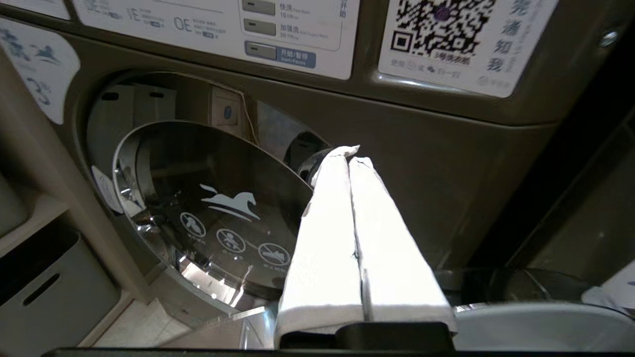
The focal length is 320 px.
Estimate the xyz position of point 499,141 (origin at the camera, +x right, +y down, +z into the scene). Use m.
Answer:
(0.158, -0.034, 0.278)

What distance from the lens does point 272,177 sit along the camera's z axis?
39.4 cm

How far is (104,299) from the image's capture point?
990 mm

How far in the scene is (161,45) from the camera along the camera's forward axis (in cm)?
29.7

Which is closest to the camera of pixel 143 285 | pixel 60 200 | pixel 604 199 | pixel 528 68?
pixel 528 68

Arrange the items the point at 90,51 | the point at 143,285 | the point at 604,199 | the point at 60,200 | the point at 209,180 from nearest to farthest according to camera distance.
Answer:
the point at 604,199, the point at 90,51, the point at 209,180, the point at 60,200, the point at 143,285

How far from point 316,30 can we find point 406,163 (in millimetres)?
152

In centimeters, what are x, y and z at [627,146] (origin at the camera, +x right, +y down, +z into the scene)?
(24.1, -2.6, 24.8)

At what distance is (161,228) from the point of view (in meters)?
0.58

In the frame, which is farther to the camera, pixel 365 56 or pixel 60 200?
pixel 60 200

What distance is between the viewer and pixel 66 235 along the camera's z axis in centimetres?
82.2

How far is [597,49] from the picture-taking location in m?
0.21

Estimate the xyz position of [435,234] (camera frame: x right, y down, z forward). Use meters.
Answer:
(0.142, 0.065, 0.385)

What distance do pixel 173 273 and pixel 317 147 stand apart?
18.80 inches

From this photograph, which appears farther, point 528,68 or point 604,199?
point 604,199

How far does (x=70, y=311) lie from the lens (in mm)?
890

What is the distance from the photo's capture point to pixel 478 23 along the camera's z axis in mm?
219

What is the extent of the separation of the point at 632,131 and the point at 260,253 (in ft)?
1.54

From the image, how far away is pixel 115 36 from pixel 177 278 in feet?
1.61

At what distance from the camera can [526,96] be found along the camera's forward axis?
244mm

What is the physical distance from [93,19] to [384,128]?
0.29 m

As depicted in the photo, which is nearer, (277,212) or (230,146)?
(230,146)

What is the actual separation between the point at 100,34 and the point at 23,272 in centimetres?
73.5
